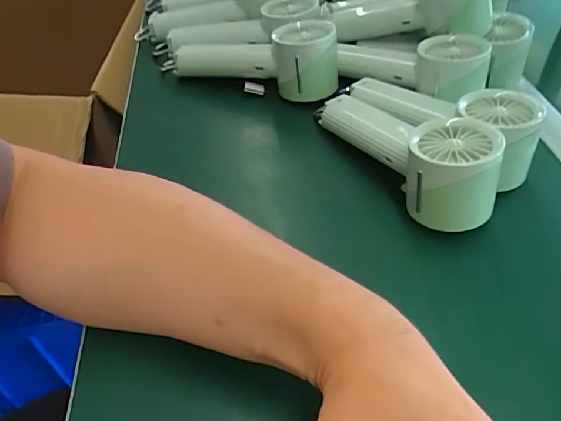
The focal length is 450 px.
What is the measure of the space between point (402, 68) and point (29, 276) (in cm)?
36.3

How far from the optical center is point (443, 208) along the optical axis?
0.319 m

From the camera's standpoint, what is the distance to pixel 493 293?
366mm

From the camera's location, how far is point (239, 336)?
0.745 feet

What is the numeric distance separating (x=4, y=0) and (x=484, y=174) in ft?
4.141

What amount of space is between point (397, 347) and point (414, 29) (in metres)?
0.373

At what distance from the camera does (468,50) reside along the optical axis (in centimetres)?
39.2

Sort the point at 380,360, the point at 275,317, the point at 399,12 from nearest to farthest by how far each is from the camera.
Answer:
the point at 380,360, the point at 275,317, the point at 399,12

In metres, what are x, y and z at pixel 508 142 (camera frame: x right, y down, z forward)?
(0.164, -0.049, 0.325)

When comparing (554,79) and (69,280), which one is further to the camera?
(554,79)

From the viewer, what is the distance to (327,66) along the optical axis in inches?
17.76

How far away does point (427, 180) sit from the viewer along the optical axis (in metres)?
0.310

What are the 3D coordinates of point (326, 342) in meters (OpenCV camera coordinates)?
(0.020, 0.058, 0.199)

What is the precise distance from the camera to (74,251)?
0.256 metres

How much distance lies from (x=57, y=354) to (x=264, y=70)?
65.9 cm

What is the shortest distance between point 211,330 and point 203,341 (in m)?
0.015

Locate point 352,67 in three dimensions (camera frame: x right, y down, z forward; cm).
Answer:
(7.4, -14.7, 46.7)

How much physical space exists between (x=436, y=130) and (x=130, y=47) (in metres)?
0.422

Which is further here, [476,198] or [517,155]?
[517,155]

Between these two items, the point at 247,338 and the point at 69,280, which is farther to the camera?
the point at 69,280

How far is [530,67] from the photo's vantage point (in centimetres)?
101.4

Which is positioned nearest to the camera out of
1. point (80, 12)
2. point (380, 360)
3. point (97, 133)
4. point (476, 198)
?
point (380, 360)

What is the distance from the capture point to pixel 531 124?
32.5cm
